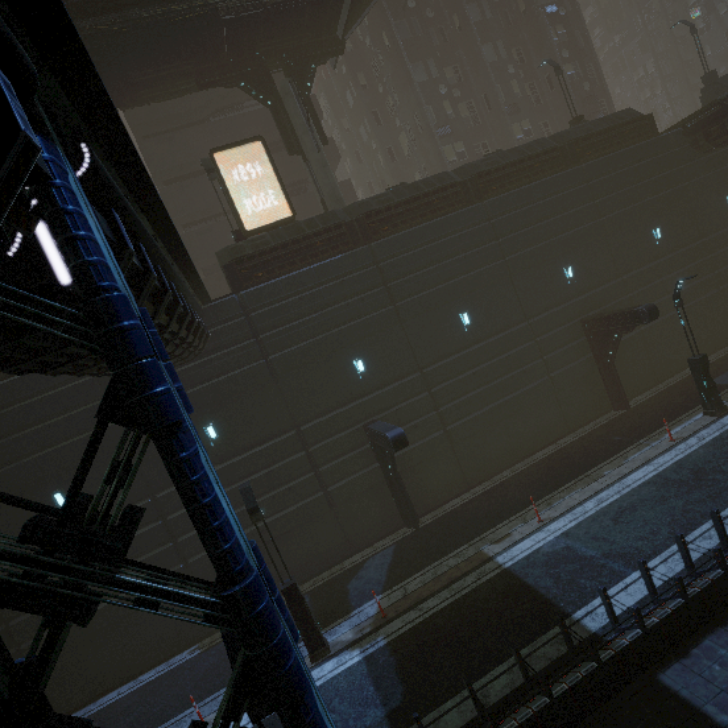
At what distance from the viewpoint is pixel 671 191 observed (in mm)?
22779

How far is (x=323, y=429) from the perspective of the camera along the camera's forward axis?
17521mm

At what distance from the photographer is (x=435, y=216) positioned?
19692 millimetres

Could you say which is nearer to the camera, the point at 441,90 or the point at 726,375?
the point at 726,375

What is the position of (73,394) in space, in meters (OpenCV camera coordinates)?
(-10.60, 1.14, 15.24)

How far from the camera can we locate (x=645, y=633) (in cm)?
842

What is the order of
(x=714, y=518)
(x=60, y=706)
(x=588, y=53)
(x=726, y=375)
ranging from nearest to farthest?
(x=714, y=518)
(x=60, y=706)
(x=726, y=375)
(x=588, y=53)

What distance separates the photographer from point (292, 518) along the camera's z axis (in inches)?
671

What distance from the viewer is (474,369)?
19472mm

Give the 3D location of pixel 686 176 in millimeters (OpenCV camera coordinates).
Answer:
(17274, -10045, 23099)

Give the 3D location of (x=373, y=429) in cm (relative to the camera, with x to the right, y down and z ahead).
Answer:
(37, 253, 1620)

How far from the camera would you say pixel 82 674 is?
49.5ft

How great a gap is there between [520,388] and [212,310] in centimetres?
1419

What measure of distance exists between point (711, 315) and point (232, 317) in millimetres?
25236

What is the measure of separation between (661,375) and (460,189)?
14405 millimetres

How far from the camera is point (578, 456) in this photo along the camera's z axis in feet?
59.5

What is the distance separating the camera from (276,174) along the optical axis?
1900cm

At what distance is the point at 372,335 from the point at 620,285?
13.4 m

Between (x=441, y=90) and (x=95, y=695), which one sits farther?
(x=441, y=90)

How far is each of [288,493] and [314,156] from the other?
52.5 feet

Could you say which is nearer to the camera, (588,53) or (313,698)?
(313,698)

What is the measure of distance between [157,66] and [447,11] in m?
23.9

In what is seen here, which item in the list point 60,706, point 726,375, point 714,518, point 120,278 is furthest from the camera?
point 726,375
